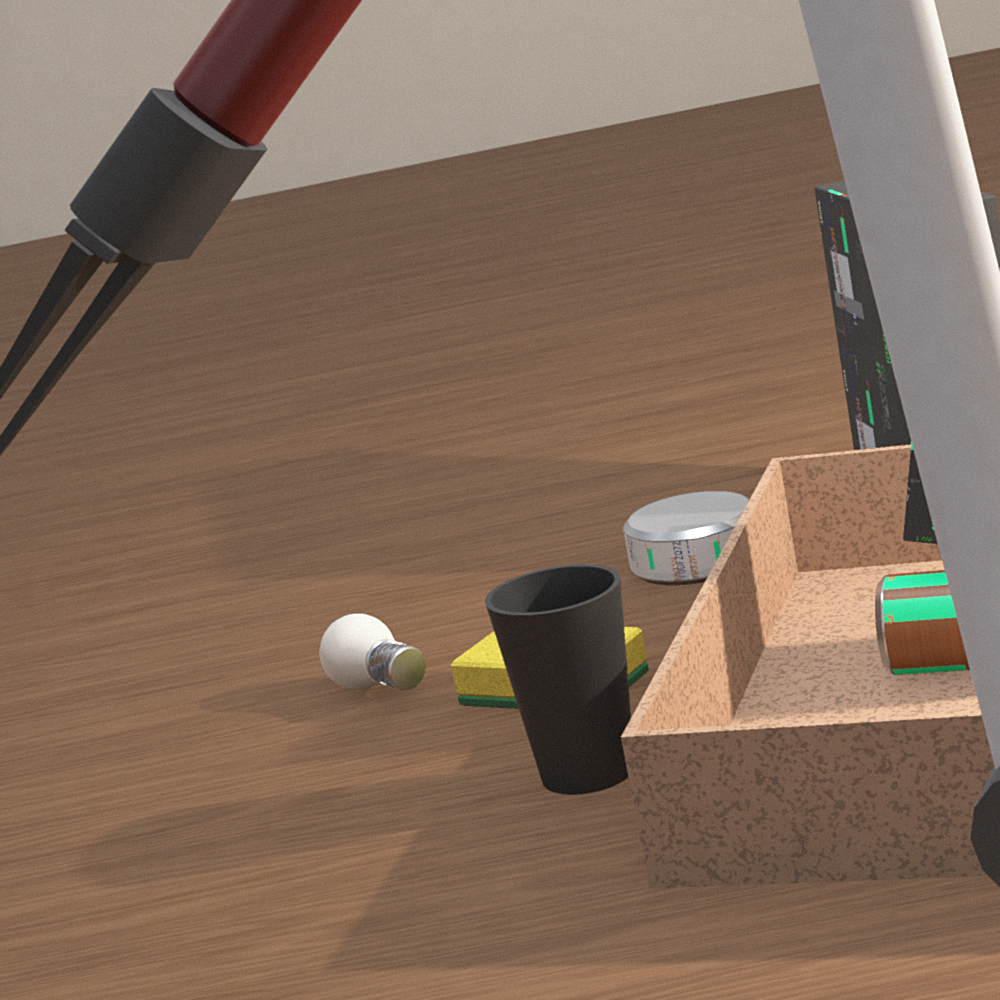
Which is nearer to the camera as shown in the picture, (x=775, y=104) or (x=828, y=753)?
(x=828, y=753)

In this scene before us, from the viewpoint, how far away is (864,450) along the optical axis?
4.366 feet

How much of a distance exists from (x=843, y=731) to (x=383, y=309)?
4.980 feet

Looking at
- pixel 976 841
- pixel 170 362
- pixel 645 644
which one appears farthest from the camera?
pixel 170 362

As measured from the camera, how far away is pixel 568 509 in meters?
1.589

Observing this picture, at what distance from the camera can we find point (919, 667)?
1161mm

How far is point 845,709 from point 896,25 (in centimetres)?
54.0

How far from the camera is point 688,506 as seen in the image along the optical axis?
1425 mm

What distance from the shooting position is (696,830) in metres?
0.994

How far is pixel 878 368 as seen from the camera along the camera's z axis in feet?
4.573

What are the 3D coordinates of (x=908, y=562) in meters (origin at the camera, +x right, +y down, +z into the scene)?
(0.245, 0.037, 1.342)

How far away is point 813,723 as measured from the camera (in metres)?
0.963

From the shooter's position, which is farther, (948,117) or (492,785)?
(492,785)

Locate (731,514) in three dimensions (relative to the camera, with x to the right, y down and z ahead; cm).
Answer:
(14.4, 0.9, 139.3)

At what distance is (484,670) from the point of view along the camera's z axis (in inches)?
49.15

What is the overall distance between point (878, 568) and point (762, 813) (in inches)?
15.39

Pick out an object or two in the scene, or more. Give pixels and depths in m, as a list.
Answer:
- can (681, 536): 1.378 m

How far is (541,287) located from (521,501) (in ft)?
2.543
